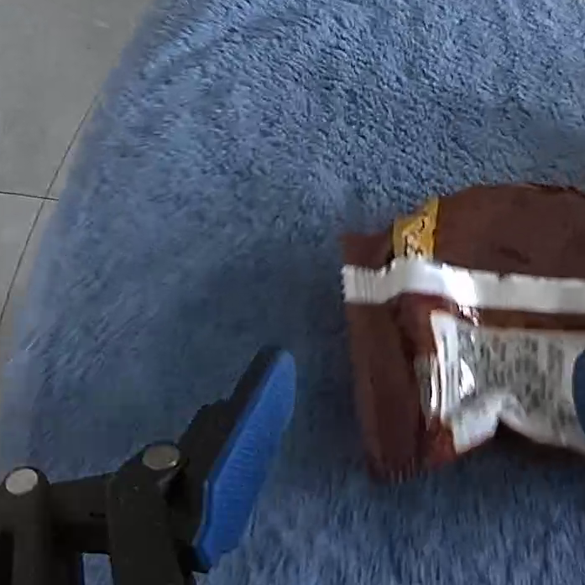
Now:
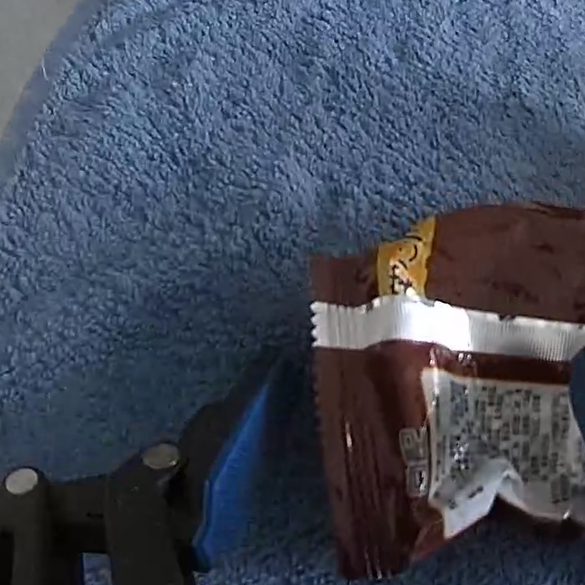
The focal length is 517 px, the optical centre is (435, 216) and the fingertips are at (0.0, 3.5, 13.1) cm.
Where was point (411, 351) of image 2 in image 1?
[422, 300]
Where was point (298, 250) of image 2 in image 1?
[330, 235]
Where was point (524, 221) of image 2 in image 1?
[515, 197]
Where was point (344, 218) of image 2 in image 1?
[367, 210]
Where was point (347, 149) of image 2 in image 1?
[367, 155]
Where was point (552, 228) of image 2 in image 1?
[540, 202]
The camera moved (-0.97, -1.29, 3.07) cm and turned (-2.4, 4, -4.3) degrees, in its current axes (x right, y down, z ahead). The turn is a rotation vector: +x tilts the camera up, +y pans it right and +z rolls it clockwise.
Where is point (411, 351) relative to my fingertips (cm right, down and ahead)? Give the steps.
Same point in image 1: (422, 300)
Lens distortion: small
Without the rotation = (422, 300) rotated by (2.4, -4, 4.3) degrees = (381, 276)
Shift in y = 276 − 351 = -75 px
Pixels from centre = 276 − 216 = 60 px
Depth = (focal length × move down − pixels from centre × move ahead) ÷ shift = (517 × (-1.29) − 60 × 3.07) ÷ (-75) = (-666.93 − 184.2) ÷ (-75) = -851.13 ÷ (-75) = 11.3 cm
Right of the camera = (x − centre x) × depth ÷ focal length = (411 − 435) × 11.3 ÷ 517 = -0.5 cm
Down from the camera = (y − centre y) × depth ÷ focal length = (351 − 216) × 11.3 ÷ 517 = 3.0 cm
From the fingertips = (right, down, depth) − fingertips = (-0.5, 3.0, 11.3) − (0.0, 3.5, 13.1) = (-0.5, -0.5, -1.8) cm
Between the fingers? yes
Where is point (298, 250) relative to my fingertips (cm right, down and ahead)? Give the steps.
Same point in image 1: (330, 235)
Lens distortion: small
Without the rotation = (330, 235) rotated by (2.4, -4, 4.3) degrees = (292, 204)
Shift in y = 204 − 250 = -46 px
Pixels from centre = 204 − 216 = -12 px
Depth = (focal length × move down − pixels from centre × move ahead) ÷ shift = (517 × (-1.29) − (-12) × 3.07) ÷ (-46) = (-666.93 − (-36.84)) ÷ (-46) = -630.09 ÷ (-46) = 13.7 cm
Right of the camera = (x − centre x) × depth ÷ focal length = (298 − 435) × 13.7 ÷ 517 = -3.6 cm
Down from the camera = (y − centre y) × depth ÷ focal length = (250 − 216) × 13.7 ÷ 517 = 0.9 cm
From the fingertips = (right, down, depth) − fingertips = (-3.6, 0.9, 13.7) − (0.0, 3.5, 13.1) = (-3.6, -2.6, 0.6) cm
Between the fingers? no
